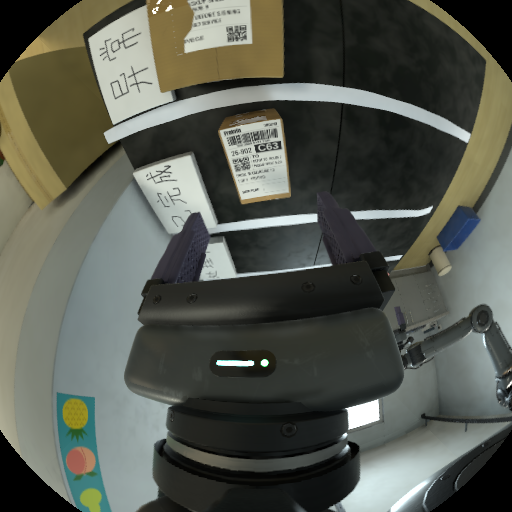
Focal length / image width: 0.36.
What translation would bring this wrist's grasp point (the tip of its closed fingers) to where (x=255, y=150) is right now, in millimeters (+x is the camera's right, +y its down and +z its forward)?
(-4, -106, 70)

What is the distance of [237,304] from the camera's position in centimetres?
6.2

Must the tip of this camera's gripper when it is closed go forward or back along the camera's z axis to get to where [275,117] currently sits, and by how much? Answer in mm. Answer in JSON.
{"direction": "forward", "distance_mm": 38}

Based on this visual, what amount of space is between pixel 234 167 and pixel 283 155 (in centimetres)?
7.0

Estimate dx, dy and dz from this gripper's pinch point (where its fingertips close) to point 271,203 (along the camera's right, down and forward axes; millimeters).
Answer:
(31, -82, 248)

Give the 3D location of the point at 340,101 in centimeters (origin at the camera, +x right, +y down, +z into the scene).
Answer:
(13.8, -25.2, 20.8)

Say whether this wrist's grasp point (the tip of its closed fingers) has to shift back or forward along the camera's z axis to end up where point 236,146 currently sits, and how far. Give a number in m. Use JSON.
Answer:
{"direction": "forward", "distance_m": 0.064}

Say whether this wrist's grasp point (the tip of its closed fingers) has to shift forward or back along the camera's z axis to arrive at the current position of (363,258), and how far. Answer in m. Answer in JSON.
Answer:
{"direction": "back", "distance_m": 0.074}

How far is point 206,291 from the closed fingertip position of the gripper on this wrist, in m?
0.096

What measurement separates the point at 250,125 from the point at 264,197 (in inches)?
4.68

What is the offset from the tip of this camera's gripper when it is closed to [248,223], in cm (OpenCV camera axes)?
(-2.1, -4.5, 29.6)

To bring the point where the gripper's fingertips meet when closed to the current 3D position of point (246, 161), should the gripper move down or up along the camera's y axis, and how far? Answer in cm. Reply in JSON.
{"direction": "up", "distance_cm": 9.6}

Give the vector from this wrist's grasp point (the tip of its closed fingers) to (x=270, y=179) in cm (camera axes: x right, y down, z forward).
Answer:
(1.8, -7.9, 10.8)

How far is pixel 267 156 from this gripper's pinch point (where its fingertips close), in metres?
0.128

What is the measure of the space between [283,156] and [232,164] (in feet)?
0.233

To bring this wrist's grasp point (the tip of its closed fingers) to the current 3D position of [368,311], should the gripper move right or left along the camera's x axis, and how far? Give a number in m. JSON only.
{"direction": "right", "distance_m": 0.032}

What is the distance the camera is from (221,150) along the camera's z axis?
29.1cm

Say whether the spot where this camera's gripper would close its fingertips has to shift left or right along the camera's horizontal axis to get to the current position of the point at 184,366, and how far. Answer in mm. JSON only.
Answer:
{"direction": "left", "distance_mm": 25}

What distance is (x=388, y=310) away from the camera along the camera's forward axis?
1873mm

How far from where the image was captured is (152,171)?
0.290m
